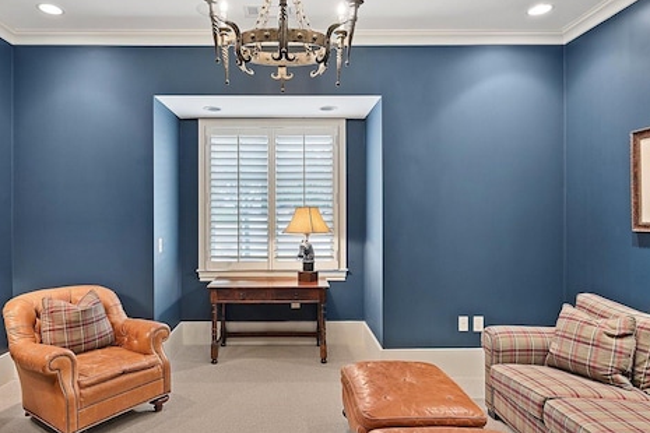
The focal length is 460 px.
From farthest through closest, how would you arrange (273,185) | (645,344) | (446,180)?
(273,185), (446,180), (645,344)

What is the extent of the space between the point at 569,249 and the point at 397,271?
57.5 inches

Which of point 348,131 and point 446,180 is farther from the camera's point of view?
point 348,131

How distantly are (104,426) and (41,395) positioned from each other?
464mm

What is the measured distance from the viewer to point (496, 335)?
3.16 metres

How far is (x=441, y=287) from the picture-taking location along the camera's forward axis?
4.08 meters

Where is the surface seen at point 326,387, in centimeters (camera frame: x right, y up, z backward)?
(0, -138, -372)

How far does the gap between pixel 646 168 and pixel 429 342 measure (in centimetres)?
206

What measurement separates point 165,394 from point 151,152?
199 centimetres

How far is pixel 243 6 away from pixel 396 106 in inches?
60.2

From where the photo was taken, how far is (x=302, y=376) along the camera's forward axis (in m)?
3.96

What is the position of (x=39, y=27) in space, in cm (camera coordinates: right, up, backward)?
(-238, 158, -362)

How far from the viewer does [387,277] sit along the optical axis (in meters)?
4.06

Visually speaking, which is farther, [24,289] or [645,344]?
[24,289]

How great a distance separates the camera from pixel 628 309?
3057 mm

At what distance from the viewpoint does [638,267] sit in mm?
3292

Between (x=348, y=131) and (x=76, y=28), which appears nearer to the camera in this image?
(x=76, y=28)

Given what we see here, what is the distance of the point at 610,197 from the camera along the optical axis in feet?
11.7

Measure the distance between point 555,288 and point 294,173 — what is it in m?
2.68

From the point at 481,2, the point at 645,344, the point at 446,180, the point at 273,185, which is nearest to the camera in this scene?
the point at 645,344

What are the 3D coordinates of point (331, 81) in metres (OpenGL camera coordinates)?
(0.05, 1.17, -3.97)

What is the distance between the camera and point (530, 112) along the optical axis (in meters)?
4.09

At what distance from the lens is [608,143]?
3574 millimetres
